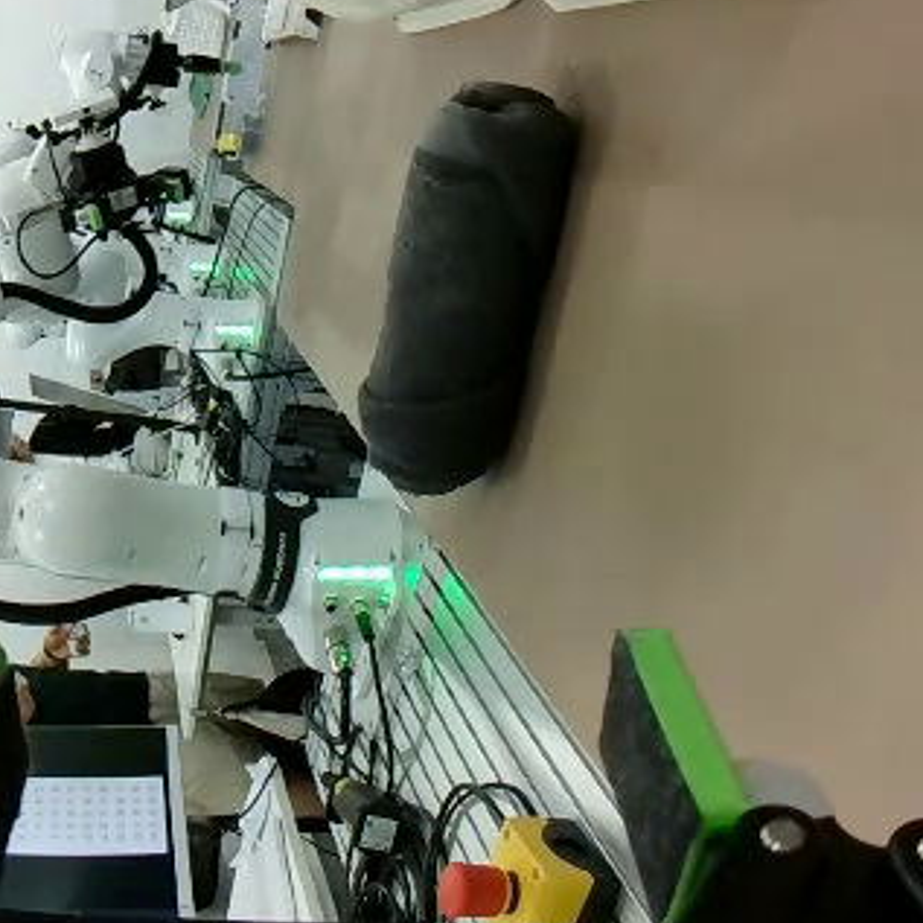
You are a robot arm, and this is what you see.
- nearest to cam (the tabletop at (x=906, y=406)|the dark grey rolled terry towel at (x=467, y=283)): tabletop
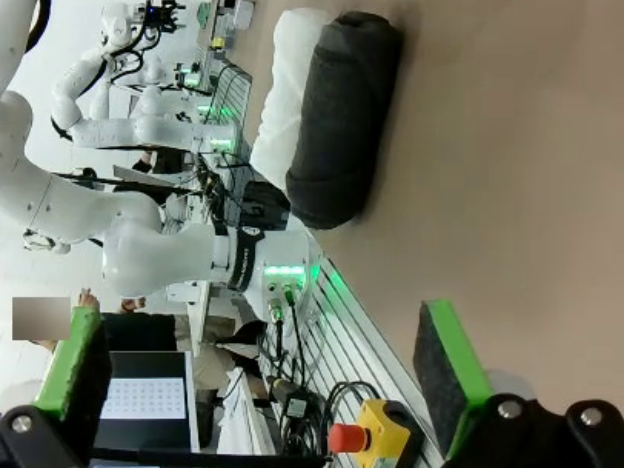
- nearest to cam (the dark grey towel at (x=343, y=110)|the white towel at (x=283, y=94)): dark grey towel
